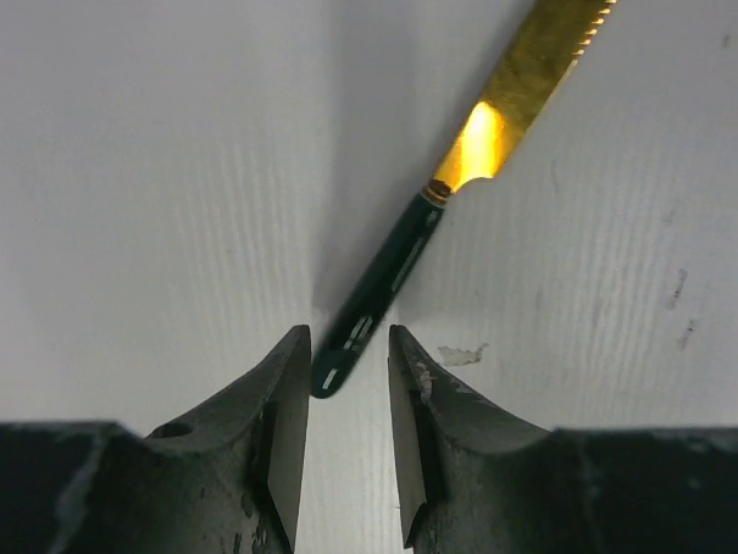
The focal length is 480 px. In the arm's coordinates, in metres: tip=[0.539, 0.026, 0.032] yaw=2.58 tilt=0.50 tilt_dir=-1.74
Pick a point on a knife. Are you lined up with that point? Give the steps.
Knife: pixel (569, 12)
Spot straight below the gripper: (350, 326)
Gap right in the image ≈ 0.052 m
Gap up in the image ≈ 0.088 m
Image right, in the arm's axes = (cos(yaw), sin(yaw)) = (cos(2.58), sin(2.58)) = (-0.846, 0.533)
Image up, in the arm's axes = (-sin(yaw), cos(yaw)) = (-0.533, -0.846)
Move = gap right × image right + gap up × image up = 0.052 × (-0.846, 0.533) + 0.088 × (-0.533, -0.846) = (-0.091, -0.047) m
New position = tip + move = (0.539, 0.026) + (-0.091, -0.047) = (0.448, -0.021) m
Length of the move = √((-0.091)² + (-0.047)²) = 0.102 m
Lined up (within 0.02 m)? 0.102 ≥ 0.02, so no
